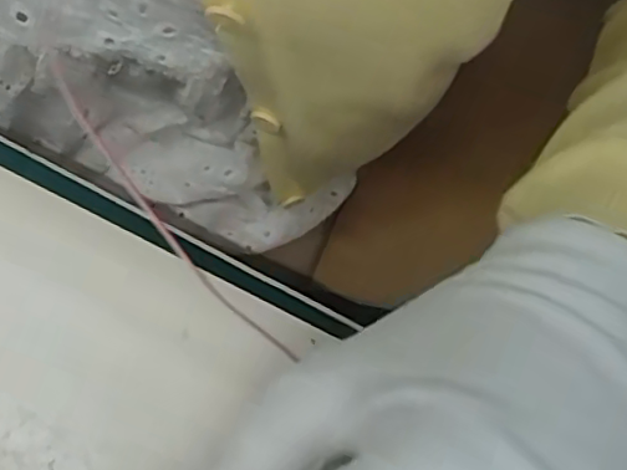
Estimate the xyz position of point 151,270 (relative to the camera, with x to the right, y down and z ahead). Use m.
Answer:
(-0.050, 0.011, 0.218)

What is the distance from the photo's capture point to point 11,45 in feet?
0.83

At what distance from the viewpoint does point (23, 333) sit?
0.21 metres

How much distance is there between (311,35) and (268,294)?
82 millimetres

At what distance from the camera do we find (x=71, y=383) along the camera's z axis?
206mm

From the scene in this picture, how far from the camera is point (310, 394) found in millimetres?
186

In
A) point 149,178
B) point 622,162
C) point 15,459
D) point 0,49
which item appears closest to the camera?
point 15,459

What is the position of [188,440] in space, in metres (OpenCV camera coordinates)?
(-0.036, 0.059, 0.206)

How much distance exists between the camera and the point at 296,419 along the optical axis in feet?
0.59

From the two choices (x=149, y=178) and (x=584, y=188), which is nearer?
(x=584, y=188)

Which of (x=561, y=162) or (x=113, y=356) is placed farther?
(x=561, y=162)

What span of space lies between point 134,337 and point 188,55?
103 millimetres

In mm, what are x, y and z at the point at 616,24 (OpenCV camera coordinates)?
(123, -88, 312)

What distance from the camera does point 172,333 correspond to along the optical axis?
0.21 meters

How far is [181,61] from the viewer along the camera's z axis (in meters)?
0.25

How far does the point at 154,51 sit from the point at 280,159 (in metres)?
0.08

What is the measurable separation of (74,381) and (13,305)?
0.099 ft

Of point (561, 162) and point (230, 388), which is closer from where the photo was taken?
point (230, 388)

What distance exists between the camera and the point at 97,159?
0.35 m

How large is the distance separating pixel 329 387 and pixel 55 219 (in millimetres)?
99

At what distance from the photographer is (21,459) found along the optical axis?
198mm

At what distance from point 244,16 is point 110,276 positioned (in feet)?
0.30

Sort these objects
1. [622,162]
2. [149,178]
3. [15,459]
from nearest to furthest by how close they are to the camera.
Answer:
[15,459] → [622,162] → [149,178]
